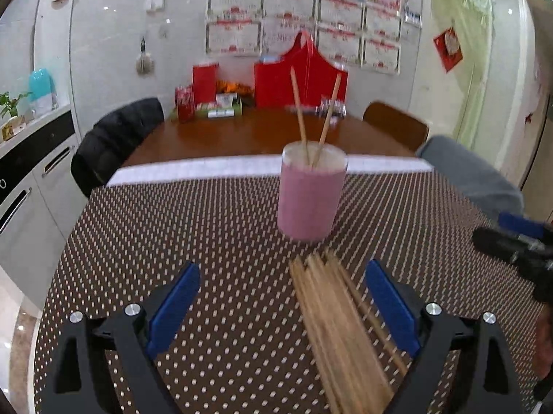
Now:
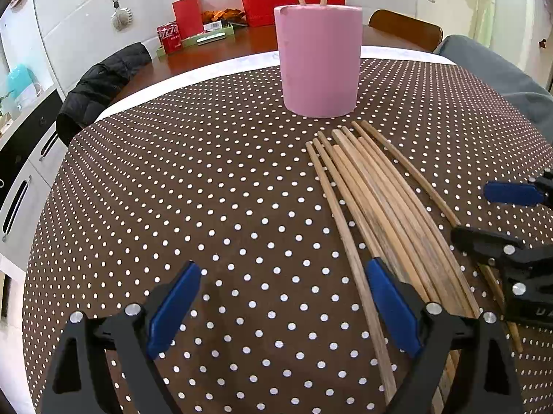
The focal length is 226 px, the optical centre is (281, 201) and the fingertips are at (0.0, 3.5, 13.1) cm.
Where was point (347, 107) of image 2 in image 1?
[323, 234]
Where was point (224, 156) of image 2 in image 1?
[229, 261]
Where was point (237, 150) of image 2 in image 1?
[237, 259]
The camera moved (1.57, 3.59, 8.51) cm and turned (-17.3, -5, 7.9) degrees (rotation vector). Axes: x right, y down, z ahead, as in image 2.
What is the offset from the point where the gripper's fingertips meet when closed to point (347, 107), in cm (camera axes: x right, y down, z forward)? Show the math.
Same point in image 1: (323, 234)
Lens distortion: too large to triangulate
Depth ≈ 19.3 cm
Right of the camera ≈ 6.2 cm
Down from the camera ≈ -8.8 cm
From the fingertips = (right, down, depth) − fingertips = (6.2, -8.8, 19.3) − (0.0, 3.5, 13.1) = (6.2, -12.3, 6.2) cm
Between the fingers? no
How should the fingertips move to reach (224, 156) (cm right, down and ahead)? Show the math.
Same point in image 1: (229, 261)
Lens distortion: too large to triangulate
Depth ≈ 17.4 cm
Right of the camera ≈ -4.6 cm
Down from the camera ≈ -3.6 cm
From the fingertips = (right, down, depth) − fingertips = (-4.6, -3.6, 17.4) − (0.0, 3.5, 13.1) = (-4.6, -7.1, 4.3) cm
Between the fingers? no
